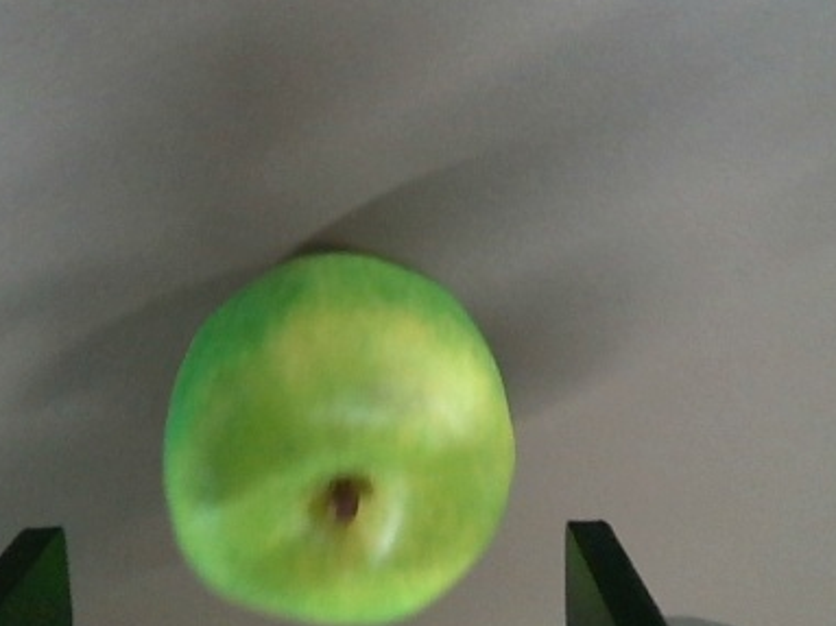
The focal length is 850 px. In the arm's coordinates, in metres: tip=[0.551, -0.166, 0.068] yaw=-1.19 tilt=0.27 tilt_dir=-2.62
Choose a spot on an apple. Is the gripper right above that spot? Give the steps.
Apple: pixel (337, 439)
Going straight down, the gripper lands at: (318, 508)
Error right in the picture: about 0.004 m
Error up in the picture: about 0.017 m
Picture right, in the arm's axes = (cos(yaw), sin(yaw)) = (cos(-1.19), sin(-1.19)) = (0.372, -0.928)
Picture up, in the arm's axes = (-sin(yaw), cos(yaw)) = (0.928, 0.372)
Move = error right * picture right + error up * picture up = 0.004 * (0.372, -0.928) + 0.017 * (0.928, 0.372) = (0.017, 0.003) m
Target = tip + move = (0.551, -0.166) + (0.017, 0.003) = (0.568, -0.163) m
Distance to move = sqrt(0.017^2 + 0.003^2) = 0.017 m
Lined up (within 0.02 m)? 0.017 < 0.02, so yes
